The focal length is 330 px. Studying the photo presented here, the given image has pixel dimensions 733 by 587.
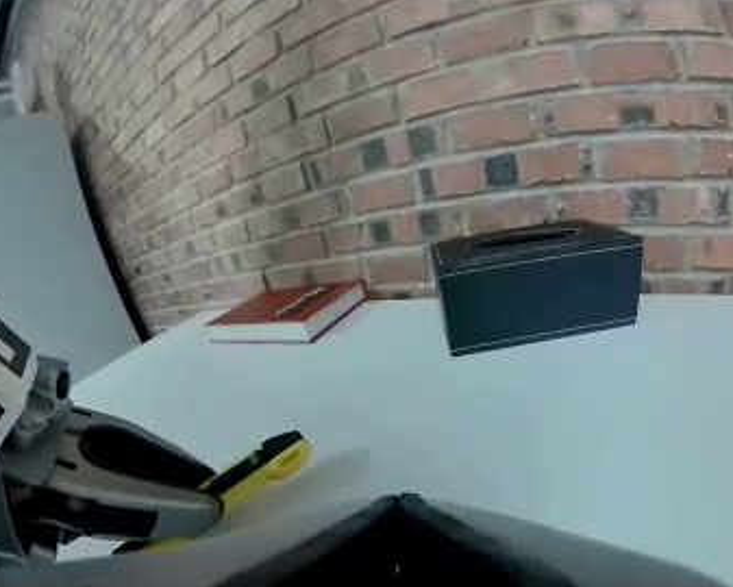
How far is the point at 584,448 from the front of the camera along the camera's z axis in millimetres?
168

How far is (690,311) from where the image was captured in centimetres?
26.2

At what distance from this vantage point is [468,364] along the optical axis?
30.1 centimetres

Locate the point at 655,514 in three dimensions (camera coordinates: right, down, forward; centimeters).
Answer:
(14.9, 11.3, 10.9)

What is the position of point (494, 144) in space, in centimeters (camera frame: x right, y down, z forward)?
(15.9, -19.4, 38.7)

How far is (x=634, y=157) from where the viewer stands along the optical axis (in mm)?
306

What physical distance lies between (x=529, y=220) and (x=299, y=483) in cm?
39.8

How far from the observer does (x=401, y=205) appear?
0.482m

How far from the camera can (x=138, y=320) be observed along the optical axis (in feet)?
3.629

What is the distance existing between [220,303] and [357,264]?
425 millimetres

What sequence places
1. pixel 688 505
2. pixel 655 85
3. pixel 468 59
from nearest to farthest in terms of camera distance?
pixel 688 505, pixel 655 85, pixel 468 59

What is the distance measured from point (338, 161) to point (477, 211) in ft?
0.748

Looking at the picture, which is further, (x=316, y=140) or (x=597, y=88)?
(x=316, y=140)

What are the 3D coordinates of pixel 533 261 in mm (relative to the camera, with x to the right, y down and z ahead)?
(148, -31, 270)

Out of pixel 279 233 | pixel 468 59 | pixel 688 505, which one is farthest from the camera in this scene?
pixel 279 233

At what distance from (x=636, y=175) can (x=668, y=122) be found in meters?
0.075

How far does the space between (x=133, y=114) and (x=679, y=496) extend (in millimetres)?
1116

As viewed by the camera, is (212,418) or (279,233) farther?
(279,233)

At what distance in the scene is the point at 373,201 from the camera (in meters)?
0.501

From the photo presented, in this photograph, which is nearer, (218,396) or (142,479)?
(142,479)

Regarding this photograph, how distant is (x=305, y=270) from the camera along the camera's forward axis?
0.619 metres

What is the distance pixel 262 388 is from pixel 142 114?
766 mm

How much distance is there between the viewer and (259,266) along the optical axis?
2.213ft
